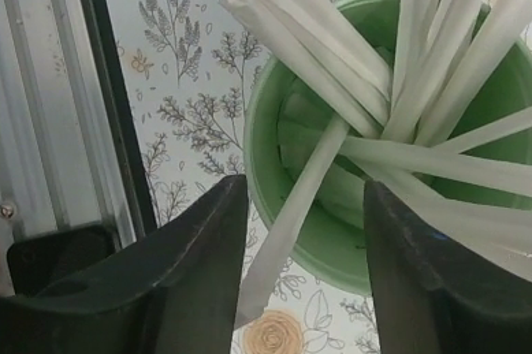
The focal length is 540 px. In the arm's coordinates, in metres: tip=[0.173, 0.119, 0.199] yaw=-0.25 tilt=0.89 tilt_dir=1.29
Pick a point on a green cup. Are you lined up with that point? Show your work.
Green cup: pixel (520, 78)
Where the gripper would land if lowered straight down: (300, 179)
Offset right in the image: about 0.076 m
Offset up in the image: about 0.036 m
Image right, in the arm's axes = (cos(yaw), sin(yaw)) = (cos(-0.25), sin(-0.25)) = (0.969, -0.247)
Image up, in the arm's axes = (-sin(yaw), cos(yaw)) = (0.247, 0.969)
Move = offset right * image right + offset up * image up = 0.076 * (0.969, -0.247) + 0.036 * (0.247, 0.969) = (0.083, 0.016) m
New position = tip + move = (0.173, 0.119) + (0.083, 0.016) = (0.256, 0.135) m
Distance to move = sqrt(0.083^2 + 0.016^2) = 0.085 m
Lined up (within 0.02 m)? 0.085 >= 0.02, so no
